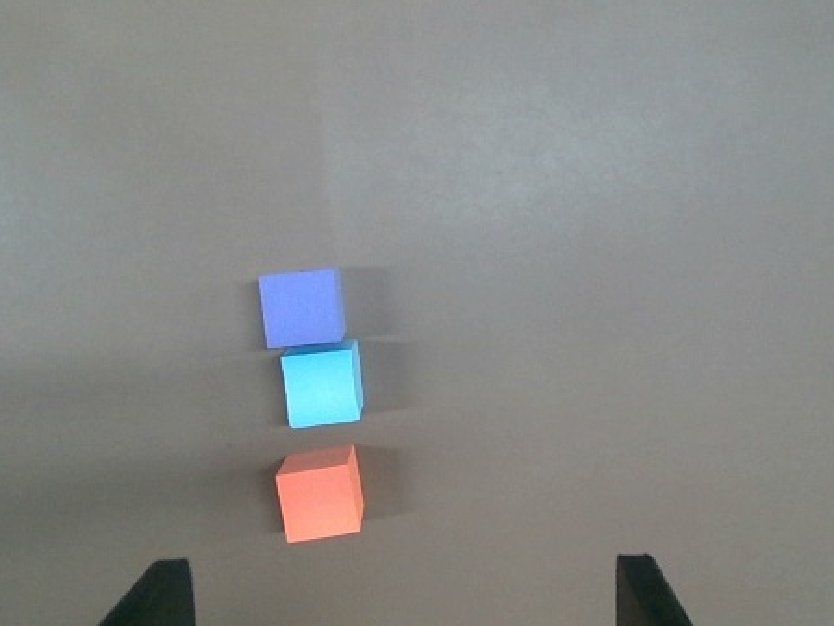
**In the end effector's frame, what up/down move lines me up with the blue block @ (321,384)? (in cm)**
5.2 cm down

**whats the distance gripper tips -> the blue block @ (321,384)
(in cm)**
44.0 cm

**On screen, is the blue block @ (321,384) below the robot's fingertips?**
no

